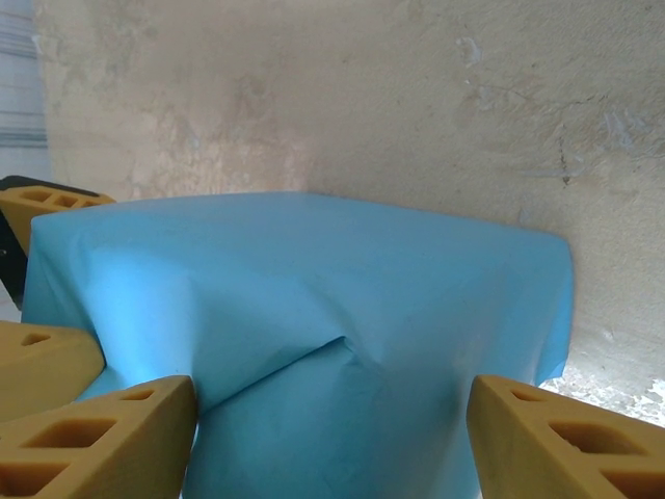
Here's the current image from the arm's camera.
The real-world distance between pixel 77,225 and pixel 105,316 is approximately 1.5 in.
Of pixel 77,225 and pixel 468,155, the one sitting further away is pixel 468,155.
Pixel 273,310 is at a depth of 3.3 in.
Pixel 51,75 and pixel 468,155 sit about 20.6 in from each other.
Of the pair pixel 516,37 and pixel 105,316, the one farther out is pixel 516,37.
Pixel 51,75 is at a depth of 19.2 in.
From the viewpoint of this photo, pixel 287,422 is 3.0 in away.
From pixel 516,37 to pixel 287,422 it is 7.0 in.
